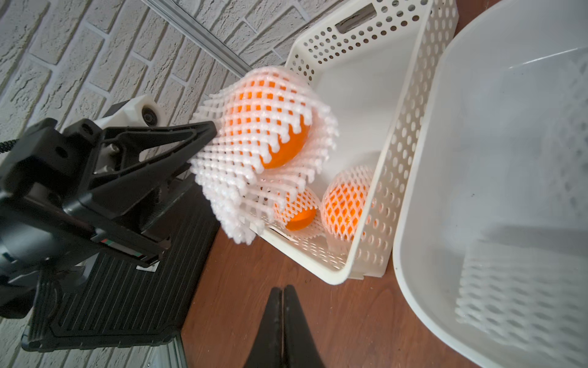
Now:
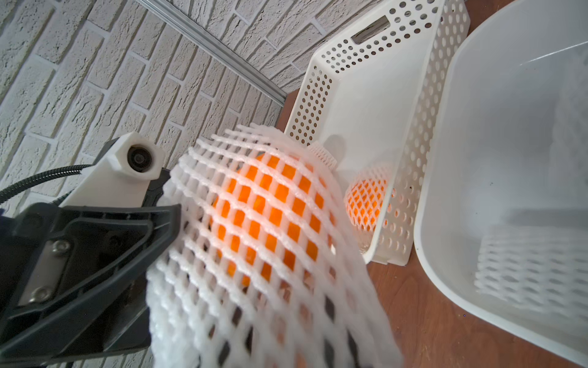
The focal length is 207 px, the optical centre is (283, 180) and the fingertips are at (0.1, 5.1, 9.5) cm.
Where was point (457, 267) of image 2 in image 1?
[436, 290]
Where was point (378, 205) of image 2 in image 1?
[356, 214]
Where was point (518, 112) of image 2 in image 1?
[504, 119]
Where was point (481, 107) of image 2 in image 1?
[466, 110]
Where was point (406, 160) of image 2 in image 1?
[388, 165]
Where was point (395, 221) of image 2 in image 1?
[373, 232]
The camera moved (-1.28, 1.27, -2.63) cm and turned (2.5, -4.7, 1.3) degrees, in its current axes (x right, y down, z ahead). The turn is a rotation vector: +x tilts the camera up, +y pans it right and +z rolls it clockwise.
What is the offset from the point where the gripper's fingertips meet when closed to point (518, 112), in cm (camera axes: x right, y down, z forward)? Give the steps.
Match in image 1: (504, 119)
Lens distortion: small
Corrected for the turn = (504, 119) rotated by (-2.5, 4.7, -1.3) degrees = (539, 118)
Parallax in x = 539 − 518 = 21 px
Pixels from centre = 539 − 283 = 256 px
Depth = (focal length × move right − pixels from centre × move ahead) ÷ parallax = (207 × (-1.28) − 256 × (-2.63)) ÷ 21 = (-264.96 − (-673.28)) ÷ 21 = 408.32 ÷ 21 = 19.4 cm
Right of the camera ≈ 22.1 cm
Down from the camera ≈ -6.0 cm
From the fingertips = (right, down, depth) − fingertips = (22.1, -6.0, 19.4) − (0.1, 5.1, 9.5) = (22.0, -11.1, 9.9) cm
Is that point where the fingertips would close? no
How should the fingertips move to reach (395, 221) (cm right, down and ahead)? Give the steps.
Match in image 1: (373, 232)
Lens distortion: small
Corrected for the turn = (373, 232) rotated by (-2.5, 4.7, -1.3) degrees = (397, 242)
Parallax in y = 242 − 221 = 21 px
Pixels from centre = 242 − 180 = 62 px
Depth = (focal length × move down − pixels from centre × move ahead) ÷ parallax = (207 × 1.27 − 62 × (-2.63)) ÷ 21 = (262.89 − (-163.06)) ÷ 21 = 425.95 ÷ 21 = 20.3 cm
Right of the camera ≈ 11.0 cm
Down from the camera ≈ 3.7 cm
From the fingertips = (right, down, depth) − fingertips = (11.0, 3.7, 20.3) − (0.1, 5.1, 9.5) = (10.9, -1.4, 10.8) cm
Is that point where the fingertips would close? no
